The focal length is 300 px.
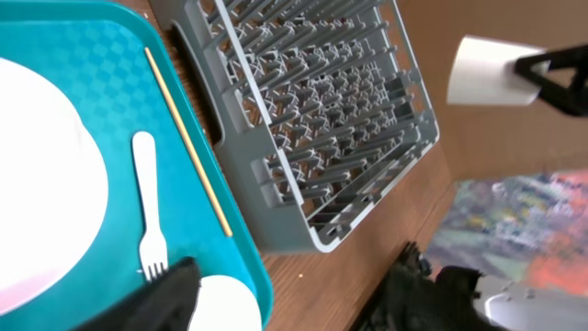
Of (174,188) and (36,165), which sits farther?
(174,188)

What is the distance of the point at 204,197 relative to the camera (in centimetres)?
35.5

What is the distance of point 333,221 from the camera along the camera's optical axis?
41.4 cm

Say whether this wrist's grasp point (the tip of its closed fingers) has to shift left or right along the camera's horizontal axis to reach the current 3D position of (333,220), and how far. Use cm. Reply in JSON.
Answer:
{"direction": "right", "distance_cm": 5.5}

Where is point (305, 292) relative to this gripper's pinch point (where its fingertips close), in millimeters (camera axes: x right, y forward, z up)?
(16, 347, -154)

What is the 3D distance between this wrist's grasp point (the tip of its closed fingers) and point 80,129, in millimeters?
243

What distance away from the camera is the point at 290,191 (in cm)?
34.3

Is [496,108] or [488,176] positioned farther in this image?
[488,176]

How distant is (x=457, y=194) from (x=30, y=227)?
1.023 metres

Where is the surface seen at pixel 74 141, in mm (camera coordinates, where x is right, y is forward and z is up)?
(-183, 245, 21)

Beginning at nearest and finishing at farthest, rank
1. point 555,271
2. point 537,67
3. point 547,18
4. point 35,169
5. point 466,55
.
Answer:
point 35,169 → point 537,67 → point 466,55 → point 547,18 → point 555,271

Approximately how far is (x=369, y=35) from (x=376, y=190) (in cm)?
39.3

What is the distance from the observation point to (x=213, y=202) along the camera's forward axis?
358 mm

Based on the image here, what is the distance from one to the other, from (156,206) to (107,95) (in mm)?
124

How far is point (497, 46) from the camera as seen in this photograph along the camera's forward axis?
31.9 cm

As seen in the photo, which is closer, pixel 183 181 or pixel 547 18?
pixel 183 181

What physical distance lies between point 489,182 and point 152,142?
925 millimetres

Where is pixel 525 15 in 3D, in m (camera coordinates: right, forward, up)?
(0.548, 0.704, 0.361)

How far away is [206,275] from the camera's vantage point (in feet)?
1.113

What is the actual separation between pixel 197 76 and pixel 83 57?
0.113 m

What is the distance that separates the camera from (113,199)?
28.9 centimetres

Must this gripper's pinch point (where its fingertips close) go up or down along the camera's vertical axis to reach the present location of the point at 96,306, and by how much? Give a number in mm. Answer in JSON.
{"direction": "down", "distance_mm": 92}

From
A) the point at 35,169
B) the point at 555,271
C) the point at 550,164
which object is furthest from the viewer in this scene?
the point at 555,271

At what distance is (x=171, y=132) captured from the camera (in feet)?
1.120

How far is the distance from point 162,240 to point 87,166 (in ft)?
0.328

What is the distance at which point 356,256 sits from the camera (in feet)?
1.773

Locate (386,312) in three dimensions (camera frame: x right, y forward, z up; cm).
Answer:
(16.2, 52.7, -25.9)
